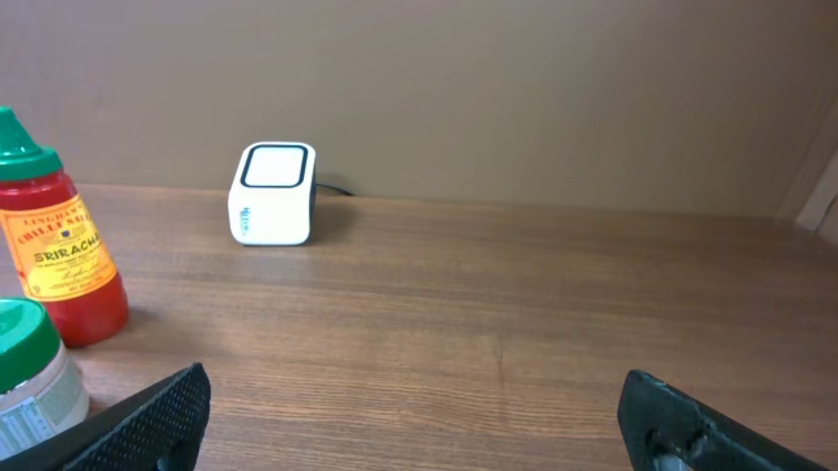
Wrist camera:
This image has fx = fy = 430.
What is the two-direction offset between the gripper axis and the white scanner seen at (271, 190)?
left 16.5 cm, down 8.3 cm

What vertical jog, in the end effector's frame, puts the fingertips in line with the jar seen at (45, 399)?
down 11.8 cm

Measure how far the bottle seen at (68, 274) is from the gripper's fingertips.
33.4 cm

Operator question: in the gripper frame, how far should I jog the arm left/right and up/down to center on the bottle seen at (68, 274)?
left 25.7 cm, down 8.5 cm

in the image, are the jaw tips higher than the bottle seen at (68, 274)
no

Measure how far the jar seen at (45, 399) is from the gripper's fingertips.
26.9 cm

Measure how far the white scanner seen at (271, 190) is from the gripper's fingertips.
42.6 cm

